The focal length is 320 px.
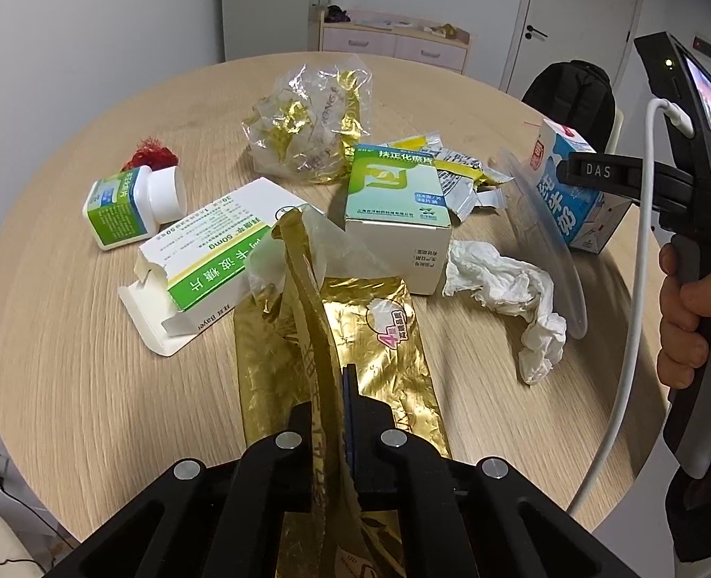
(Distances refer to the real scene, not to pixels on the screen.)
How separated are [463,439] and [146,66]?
3.907 feet

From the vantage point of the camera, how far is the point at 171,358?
13.1 cm

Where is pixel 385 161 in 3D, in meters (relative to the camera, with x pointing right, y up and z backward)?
(0.017, 0.069, -0.164)

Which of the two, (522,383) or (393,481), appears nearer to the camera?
(393,481)

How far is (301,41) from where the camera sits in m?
1.031

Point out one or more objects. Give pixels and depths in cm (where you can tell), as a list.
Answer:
- round wooden table [53,324]
- gold foil bag [383,355]: 13.6 cm
- pill bottle [132,206]: 15.1 cm
- crumpled tissue [509,282]: 15.3 cm
- long opened box [205,266]: 14.0 cm

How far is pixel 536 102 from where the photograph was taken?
32.80 inches

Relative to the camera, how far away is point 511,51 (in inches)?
60.48

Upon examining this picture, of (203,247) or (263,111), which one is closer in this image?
(203,247)

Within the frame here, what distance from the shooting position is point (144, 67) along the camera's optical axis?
0.672m

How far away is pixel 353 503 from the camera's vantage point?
6.6 cm

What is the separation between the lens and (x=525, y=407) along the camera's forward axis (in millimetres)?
133

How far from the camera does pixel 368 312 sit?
14.3 centimetres

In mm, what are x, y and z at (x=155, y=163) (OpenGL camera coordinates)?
(-157, 102, -206)

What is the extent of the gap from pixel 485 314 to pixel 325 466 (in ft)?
0.406

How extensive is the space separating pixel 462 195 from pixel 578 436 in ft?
0.543

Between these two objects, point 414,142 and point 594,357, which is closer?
point 594,357

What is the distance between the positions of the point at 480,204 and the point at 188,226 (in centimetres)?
19.0
